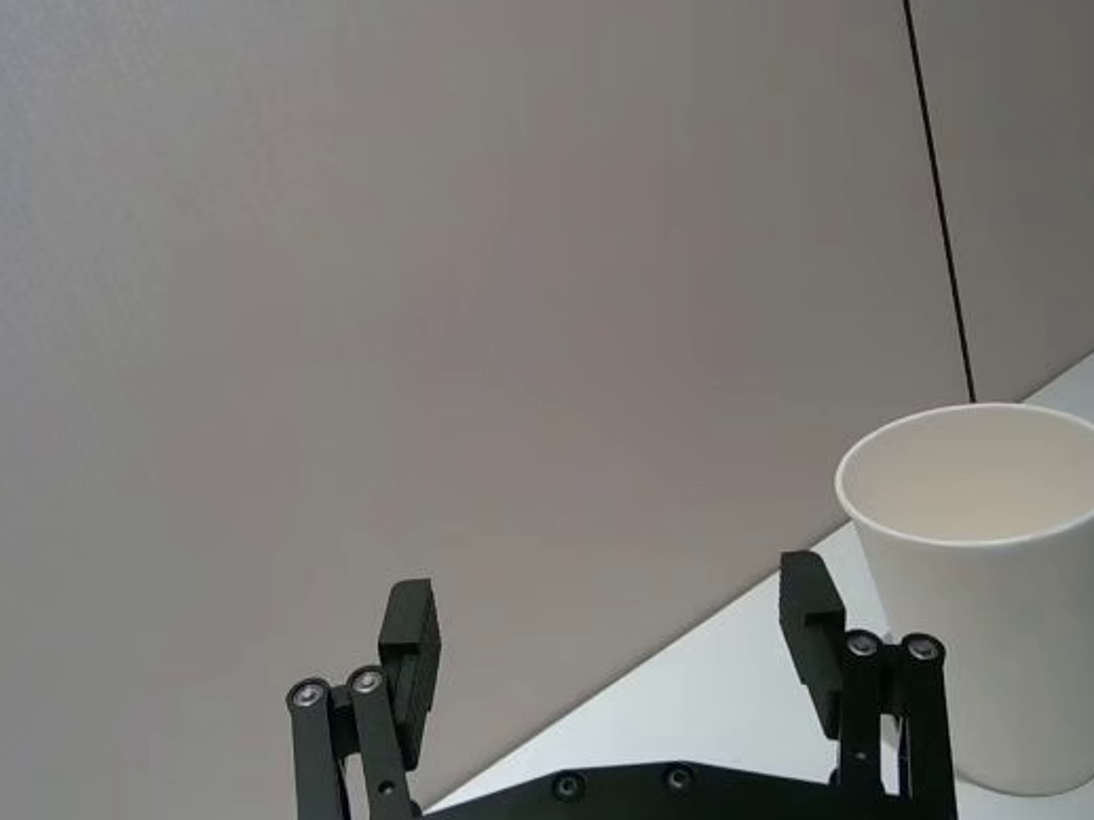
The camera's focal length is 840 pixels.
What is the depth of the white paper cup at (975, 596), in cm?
30.0
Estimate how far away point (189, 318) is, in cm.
28.7
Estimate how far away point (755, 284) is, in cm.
40.4
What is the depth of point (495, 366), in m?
0.345
